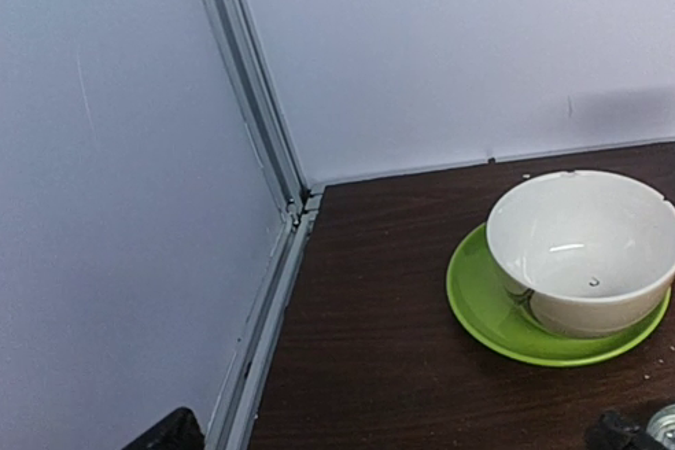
Question: Are the robot's fingers to the left of the white bowl at column 587, row 244?
Answer: Yes

Question: What horizontal direction, left or right, takes the green saucer at column 483, row 309 to the white bowl at column 587, row 244 in this picture?
Answer: right

Question: Advancing 20cm: do the gripper fingertips pass the green saucer at column 483, row 309?
Answer: Yes

